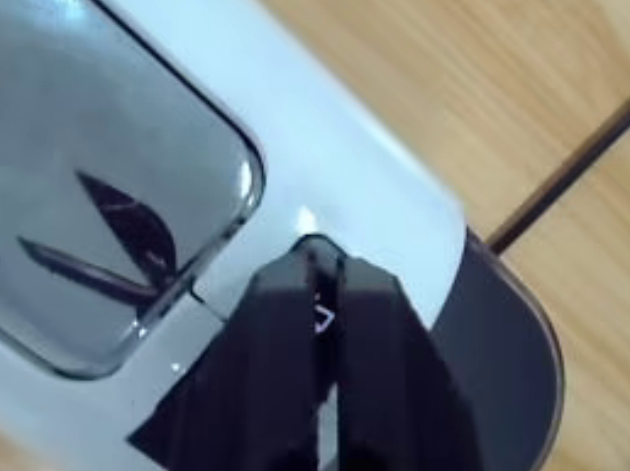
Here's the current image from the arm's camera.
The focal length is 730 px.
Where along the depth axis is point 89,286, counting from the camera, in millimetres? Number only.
114
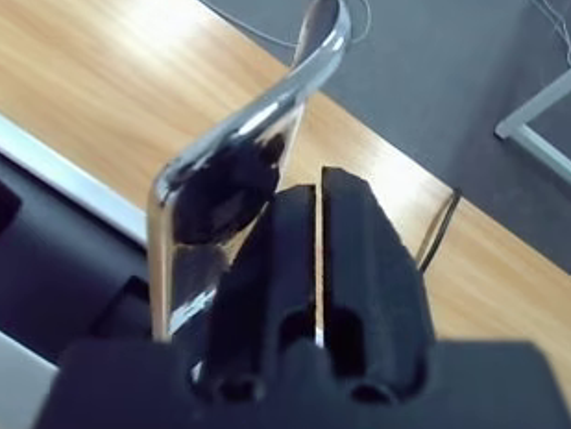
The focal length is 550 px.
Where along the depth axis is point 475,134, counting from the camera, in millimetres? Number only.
1770
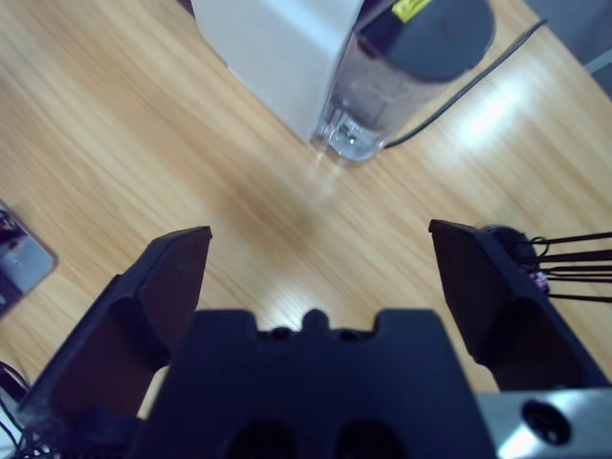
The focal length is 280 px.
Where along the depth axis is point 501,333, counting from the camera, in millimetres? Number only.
78
